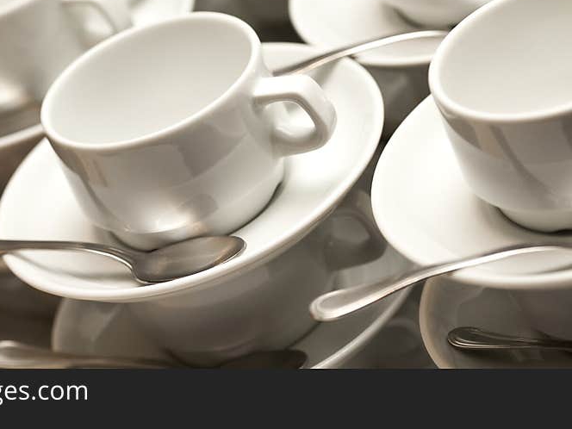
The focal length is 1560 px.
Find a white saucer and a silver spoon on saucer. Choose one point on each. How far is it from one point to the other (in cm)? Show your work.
White saucer: at (264, 233), depth ~ 57.4 cm
Silver spoon on saucer: at (128, 257), depth ~ 58.1 cm
Gap across the image ~ 5.1 cm
Depth gap = 58.1 - 57.4 = 0.7 cm
Total distance = sqrt(gap across the image**2 + depth gap**2) = sqrt(5.1**2 + 0.7**2) = 5.1 cm
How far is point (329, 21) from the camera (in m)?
0.672
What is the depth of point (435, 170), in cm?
57.0
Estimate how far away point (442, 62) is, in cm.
54.6
